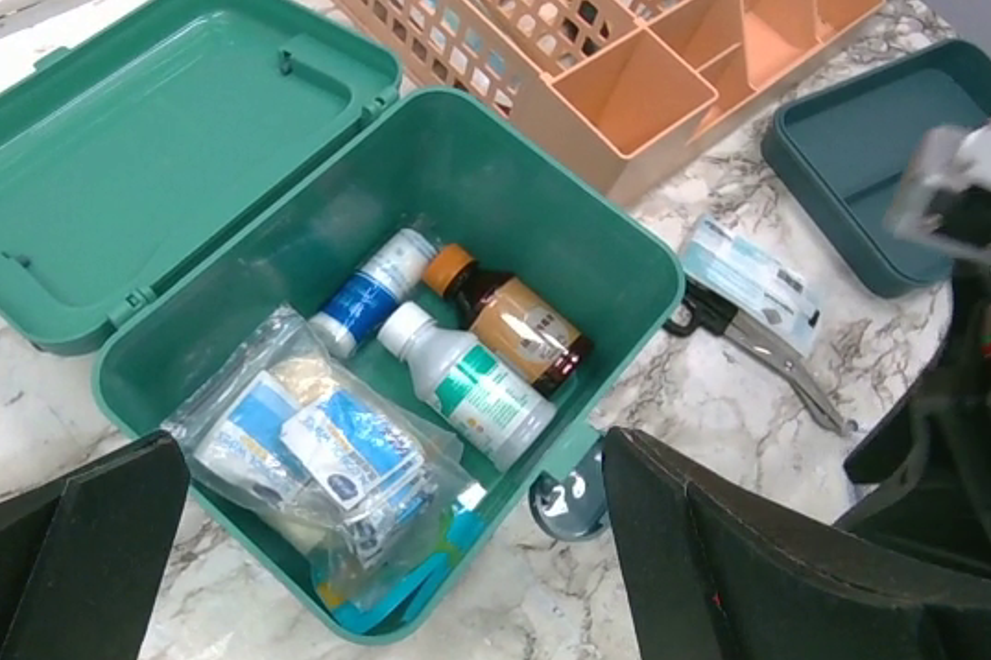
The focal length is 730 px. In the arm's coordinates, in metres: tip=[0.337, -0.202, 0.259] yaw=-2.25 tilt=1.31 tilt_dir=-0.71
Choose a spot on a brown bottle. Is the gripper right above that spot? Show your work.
Brown bottle: pixel (517, 327)
Going straight down, the gripper lands at: (358, 578)
Offset right in the image ≈ 0.081 m
Offset up in the image ≈ 0.131 m
Image right, in the arm's axes = (cos(yaw), sin(yaw)) = (cos(-2.25), sin(-2.25)) = (-0.628, -0.778)
Image up, in the arm's axes = (-sin(yaw), cos(yaw)) = (0.778, -0.628)
Move = offset right · image right + offset up · image up = 0.081 · (-0.628, -0.778) + 0.131 · (0.778, -0.628) = (0.051, -0.145) m
New position = tip + move = (0.337, -0.202) + (0.051, -0.145) = (0.388, -0.347) m
Distance to move = √(0.051² + (-0.145)²) = 0.154 m
Lined up (within 0.02 m)? 0.154 ≥ 0.02, so no
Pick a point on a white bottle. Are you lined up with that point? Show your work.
White bottle: pixel (488, 402)
Going straight down, the gripper lands at: (358, 578)
Offset right in the image ≈ 0.063 m
Offset up in the image ≈ 0.088 m
Image right, in the arm's axes = (cos(yaw), sin(yaw)) = (cos(-2.25), sin(-2.25)) = (-0.628, -0.778)
Image up, in the arm's axes = (-sin(yaw), cos(yaw)) = (0.778, -0.628)
Move = offset right · image right + offset up · image up = 0.063 · (-0.628, -0.778) + 0.088 · (0.778, -0.628) = (0.029, -0.104) m
New position = tip + move = (0.337, -0.202) + (0.029, -0.104) = (0.366, -0.306) m
Distance to move = √(0.029² + (-0.104)²) = 0.108 m
Lined up (within 0.02 m)? 0.108 ≥ 0.02, so no
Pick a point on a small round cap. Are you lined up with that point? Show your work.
Small round cap: pixel (410, 318)
Going straight down, the gripper lands at: (358, 578)
Offset right in the image ≈ 0.024 m
Offset up in the image ≈ 0.136 m
Image right, in the arm's axes = (cos(yaw), sin(yaw)) = (cos(-2.25), sin(-2.25)) = (-0.628, -0.778)
Image up, in the arm's axes = (-sin(yaw), cos(yaw)) = (0.778, -0.628)
Move = offset right · image right + offset up · image up = 0.024 · (-0.628, -0.778) + 0.136 · (0.778, -0.628) = (0.091, -0.104) m
New position = tip + move = (0.337, -0.202) + (0.091, -0.104) = (0.428, -0.306) m
Distance to move = √(0.091² + (-0.104)²) = 0.138 m
Lined up (within 0.02 m)? 0.138 ≥ 0.02, so no
